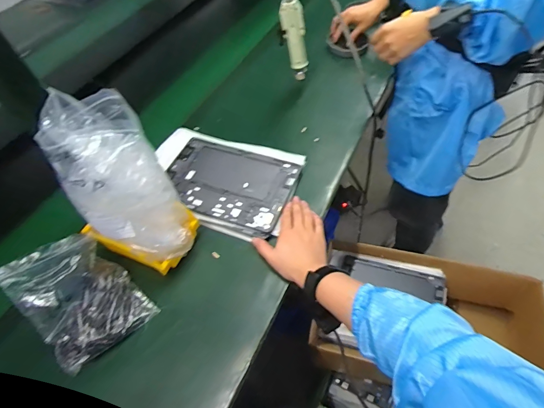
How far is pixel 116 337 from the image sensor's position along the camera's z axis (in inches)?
20.67

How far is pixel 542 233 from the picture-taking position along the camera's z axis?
124.7 cm

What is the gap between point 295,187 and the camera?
0.655m

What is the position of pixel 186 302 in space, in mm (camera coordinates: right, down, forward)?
(-135, 158, 563)

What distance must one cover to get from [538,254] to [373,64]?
38.87 inches

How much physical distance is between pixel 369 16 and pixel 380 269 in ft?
2.122

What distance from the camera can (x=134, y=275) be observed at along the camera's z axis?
583 millimetres

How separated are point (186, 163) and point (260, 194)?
181mm

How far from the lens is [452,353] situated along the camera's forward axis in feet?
1.052

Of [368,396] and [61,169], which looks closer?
[61,169]

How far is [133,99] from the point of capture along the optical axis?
96.0 centimetres

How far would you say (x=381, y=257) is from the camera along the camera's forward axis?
0.869m

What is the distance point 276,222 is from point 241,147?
0.208m

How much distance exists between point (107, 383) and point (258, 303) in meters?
0.237

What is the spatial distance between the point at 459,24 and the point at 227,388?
0.673 metres

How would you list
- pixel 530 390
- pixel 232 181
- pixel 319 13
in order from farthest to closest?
pixel 319 13, pixel 232 181, pixel 530 390

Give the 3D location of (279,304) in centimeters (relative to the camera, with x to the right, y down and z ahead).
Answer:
(1.4, 15.8, 53.7)

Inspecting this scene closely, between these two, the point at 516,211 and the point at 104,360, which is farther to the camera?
the point at 516,211

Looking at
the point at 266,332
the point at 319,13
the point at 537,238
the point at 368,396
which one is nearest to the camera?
the point at 266,332

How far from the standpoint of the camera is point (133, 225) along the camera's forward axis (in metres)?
0.512

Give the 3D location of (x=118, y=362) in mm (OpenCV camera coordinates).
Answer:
(-223, 232, 521)

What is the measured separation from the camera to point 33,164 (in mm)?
865
